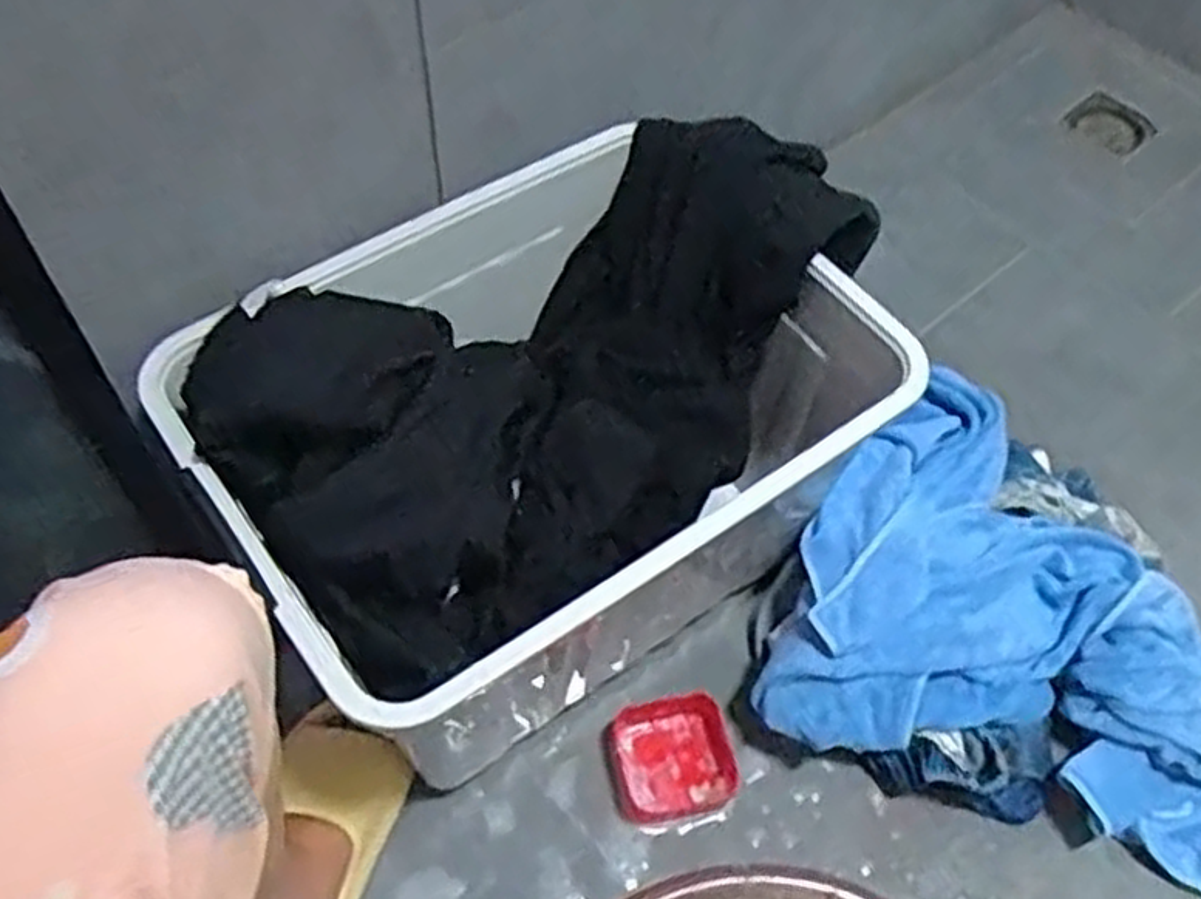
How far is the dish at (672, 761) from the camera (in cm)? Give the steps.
Edges: (657, 698), (687, 822)
Physical size ≈ 10.5 cm
Size in the image = sqrt((687 - 657)^2 + (822 - 698)^2) = 128 px
Focal length ≈ 1060 px
Depth = focal length * physical size / size in the image = 1060 * 10.5 / 128 = 87.0 cm
